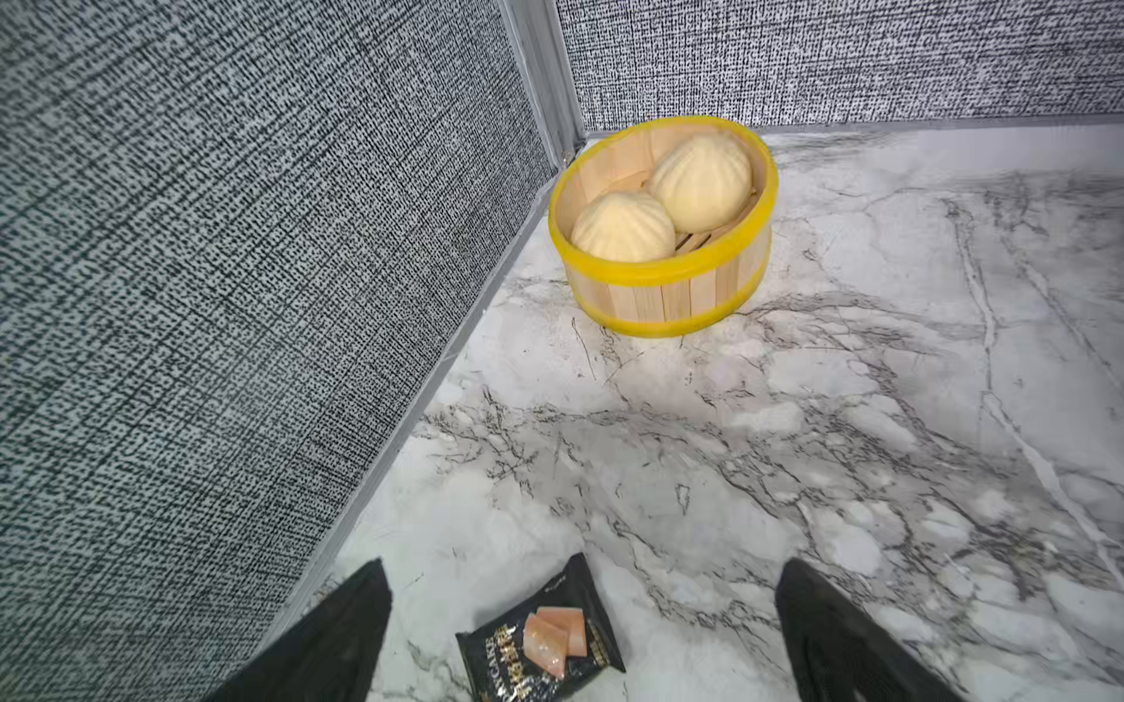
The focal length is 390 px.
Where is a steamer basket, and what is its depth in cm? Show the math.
Pixel: (657, 298)
Edges: (565, 267), (777, 184)
Size in the image = sqrt((777 - 565)^2 + (267 - 184)^2) = 228 px
Real size: about 14.2 cm
Distance from the camera = focal length * real size / size in the image = 390 * 14.2 / 228 = 24.3 cm
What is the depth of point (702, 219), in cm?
27.4
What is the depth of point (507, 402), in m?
0.29
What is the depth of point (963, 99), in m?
0.33
